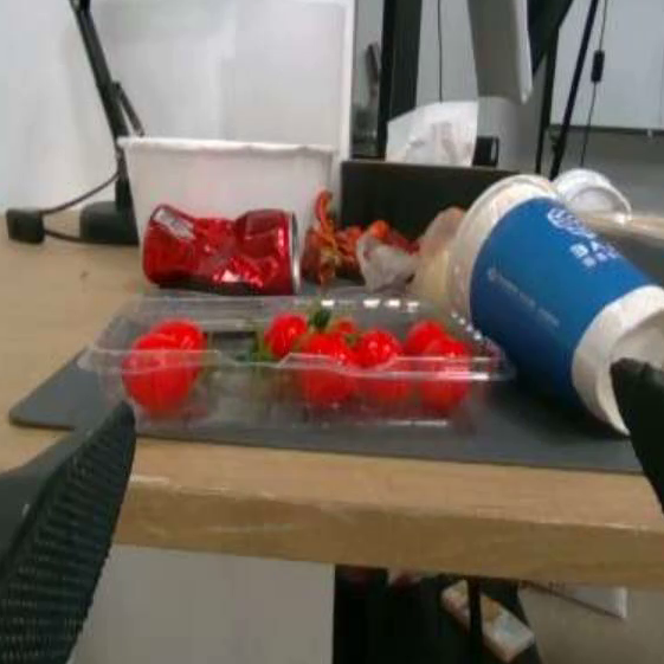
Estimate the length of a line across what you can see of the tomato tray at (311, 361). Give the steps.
True size ≈ 18.7 cm
Edges: (79, 361), (503, 361)
Apparent size = 503 - 79 = 424 px
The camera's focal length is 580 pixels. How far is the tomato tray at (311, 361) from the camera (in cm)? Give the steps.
Distance = focal length * true size / apparent size = 580 * 18.7 / 424 = 25.6 cm
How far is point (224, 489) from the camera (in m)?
0.22
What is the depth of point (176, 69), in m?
0.81
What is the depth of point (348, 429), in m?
0.27
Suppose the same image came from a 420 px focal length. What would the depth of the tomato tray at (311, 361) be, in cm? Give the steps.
Distance = focal length * true size / apparent size = 420 * 18.7 / 424 = 18.5 cm
